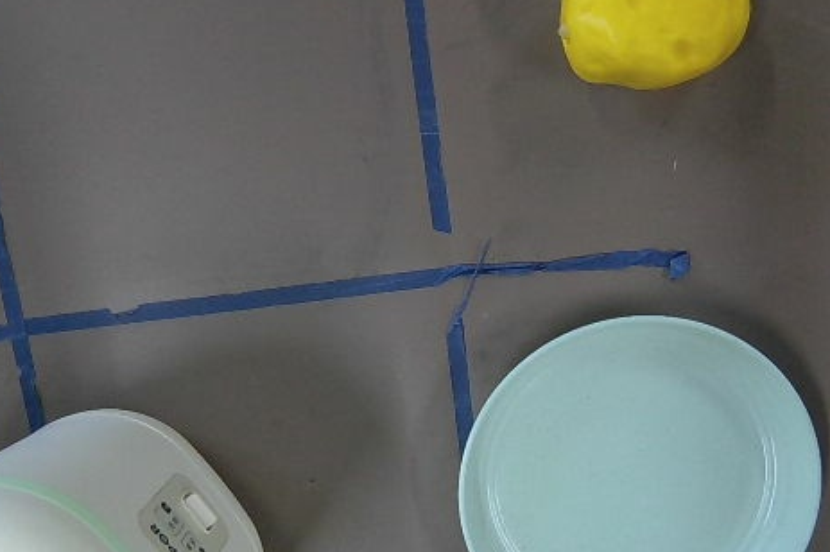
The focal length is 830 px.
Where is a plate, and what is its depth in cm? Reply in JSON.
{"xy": [639, 486], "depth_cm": 46.6}
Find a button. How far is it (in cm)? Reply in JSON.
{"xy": [192, 499], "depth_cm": 40.5}
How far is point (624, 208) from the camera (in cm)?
44.4
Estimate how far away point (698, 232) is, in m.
0.45
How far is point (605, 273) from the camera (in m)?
0.45
